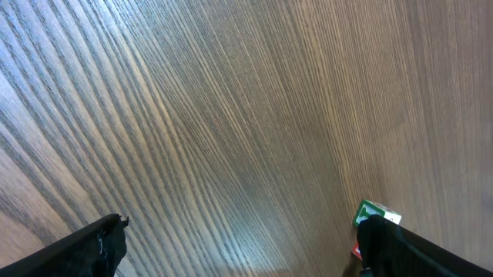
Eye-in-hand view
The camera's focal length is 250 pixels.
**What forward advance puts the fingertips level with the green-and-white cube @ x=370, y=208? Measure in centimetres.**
approximately 14 cm

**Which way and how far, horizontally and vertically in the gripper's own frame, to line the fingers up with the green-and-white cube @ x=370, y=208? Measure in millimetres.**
right 133 mm and down 112 mm

